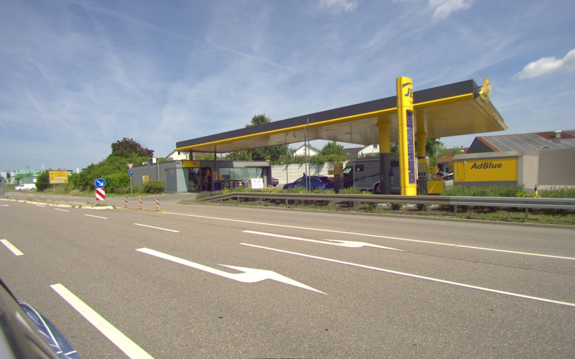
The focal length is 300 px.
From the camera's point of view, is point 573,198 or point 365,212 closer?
point 573,198

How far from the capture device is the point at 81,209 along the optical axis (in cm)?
1894

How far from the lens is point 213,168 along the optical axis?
34776 mm

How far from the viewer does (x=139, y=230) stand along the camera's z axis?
988cm

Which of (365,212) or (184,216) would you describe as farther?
(184,216)

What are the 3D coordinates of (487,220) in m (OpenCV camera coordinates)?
(6.72, 1.34, 9.82)

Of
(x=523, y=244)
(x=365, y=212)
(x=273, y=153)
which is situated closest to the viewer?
(x=523, y=244)

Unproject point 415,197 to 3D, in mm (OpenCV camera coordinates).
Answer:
(5103, 721, 11500)

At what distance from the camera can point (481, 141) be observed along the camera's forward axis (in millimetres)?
61158

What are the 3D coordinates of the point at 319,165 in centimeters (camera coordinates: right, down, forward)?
(544, -181, 4456)

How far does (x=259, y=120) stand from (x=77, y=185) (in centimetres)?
3555

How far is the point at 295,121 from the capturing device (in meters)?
21.8

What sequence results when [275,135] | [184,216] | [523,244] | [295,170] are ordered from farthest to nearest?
1. [295,170]
2. [275,135]
3. [184,216]
4. [523,244]

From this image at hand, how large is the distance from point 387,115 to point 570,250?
13.0m

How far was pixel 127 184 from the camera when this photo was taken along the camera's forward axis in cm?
3860

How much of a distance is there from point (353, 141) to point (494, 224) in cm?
2170

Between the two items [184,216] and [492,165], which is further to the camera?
[492,165]

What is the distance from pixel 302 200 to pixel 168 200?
16552 millimetres

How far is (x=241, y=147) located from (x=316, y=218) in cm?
1985

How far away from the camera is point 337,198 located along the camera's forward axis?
13841mm

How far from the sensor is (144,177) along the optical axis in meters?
36.6

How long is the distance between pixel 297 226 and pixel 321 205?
5779 mm

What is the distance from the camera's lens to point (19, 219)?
1376 cm
